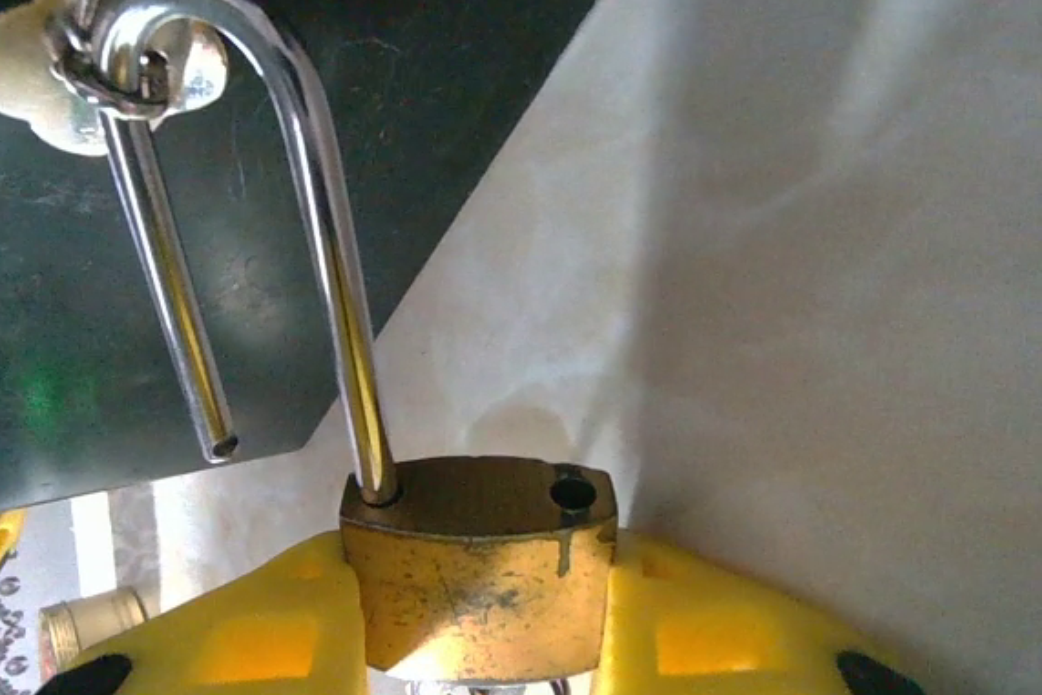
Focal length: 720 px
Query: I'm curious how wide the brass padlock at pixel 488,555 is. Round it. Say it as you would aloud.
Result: One inch
